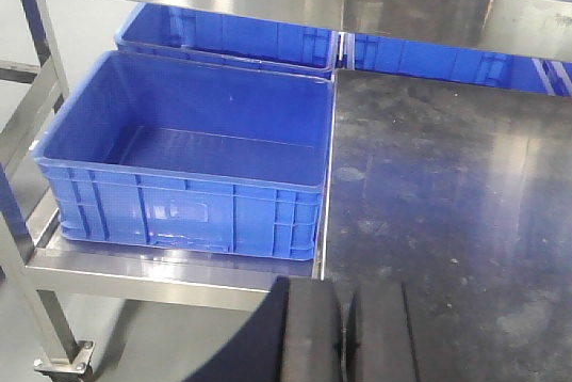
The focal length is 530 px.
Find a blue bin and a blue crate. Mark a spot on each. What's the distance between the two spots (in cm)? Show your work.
Blue bin: at (377, 53), depth ≈ 105.2 cm
Blue crate: at (166, 152), depth ≈ 103.6 cm
Difference in the image plane ≈ 45.7 cm
Depth difference = 105.2 - 103.6 = 1.6 cm
Distance = √(difference in the image plane² + depth difference²) = √(45.7² + 1.6²) = 45.7 cm
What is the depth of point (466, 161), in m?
0.465
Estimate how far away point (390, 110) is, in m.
0.511
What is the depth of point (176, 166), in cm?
101.0
